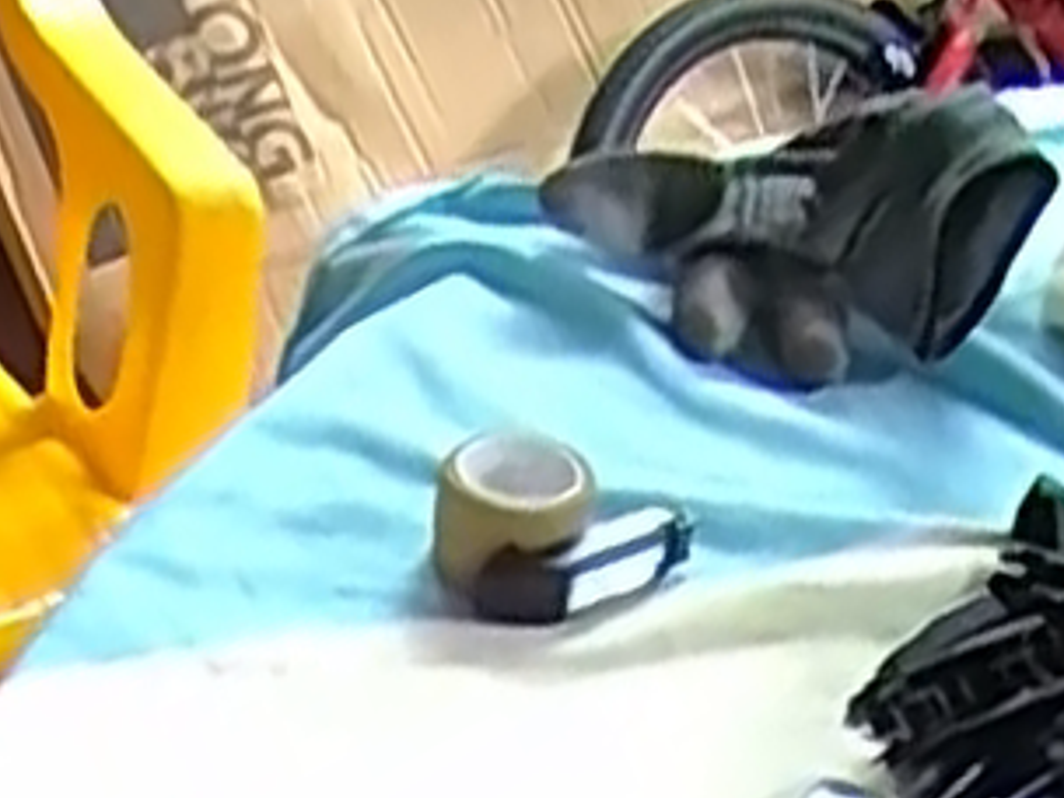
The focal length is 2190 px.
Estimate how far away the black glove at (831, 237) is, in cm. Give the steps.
Edge pixels: (557, 224), (1027, 129)
Actual size ≈ 12.9 cm
Size in the image = sqrt((1027 - 557)^2 + (224 - 129)^2) = 480 px
Distance from the camera = focal length * actual size / size in the image = 2190 * 12.9 / 480 = 58.9 cm
